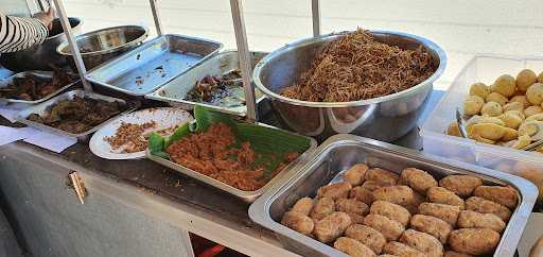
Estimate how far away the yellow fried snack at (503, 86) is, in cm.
139.0
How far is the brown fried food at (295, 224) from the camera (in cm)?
106.5
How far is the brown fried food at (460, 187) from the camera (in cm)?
109.3
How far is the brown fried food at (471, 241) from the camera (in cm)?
95.4
